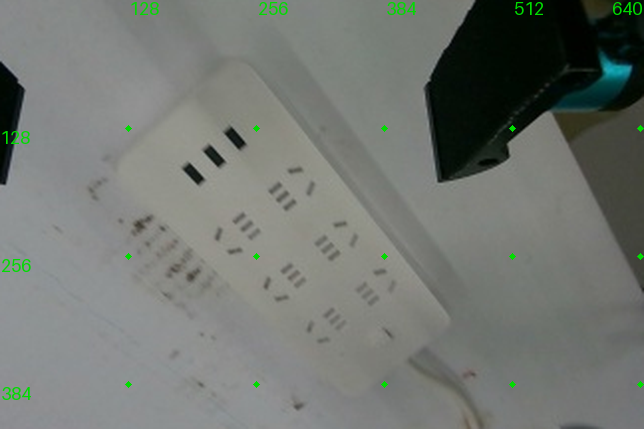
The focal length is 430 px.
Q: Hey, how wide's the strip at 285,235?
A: 3.4 inches
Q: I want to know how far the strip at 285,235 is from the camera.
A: 9.4 inches
